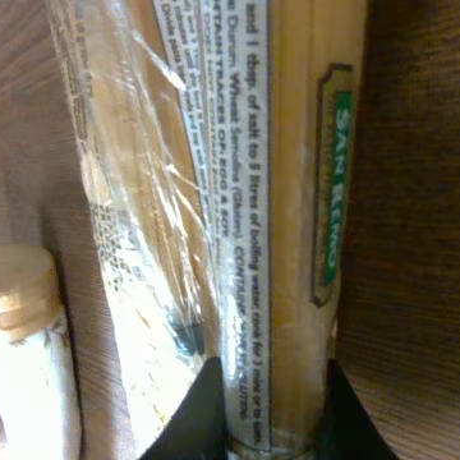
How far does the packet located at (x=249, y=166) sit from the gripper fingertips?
Roughly 5.8 centimetres
